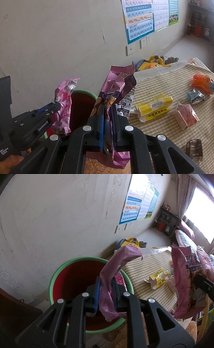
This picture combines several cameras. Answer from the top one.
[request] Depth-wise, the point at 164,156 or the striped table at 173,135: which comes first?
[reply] the point at 164,156
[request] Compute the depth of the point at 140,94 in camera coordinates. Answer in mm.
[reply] 362 millimeters
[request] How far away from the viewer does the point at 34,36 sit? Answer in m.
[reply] 0.351 meters
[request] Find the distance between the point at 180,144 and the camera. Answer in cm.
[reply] 21.2 centimeters
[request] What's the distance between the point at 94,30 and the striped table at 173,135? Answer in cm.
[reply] 60.3 centimeters
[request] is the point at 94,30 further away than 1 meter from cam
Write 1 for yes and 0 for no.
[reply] 0
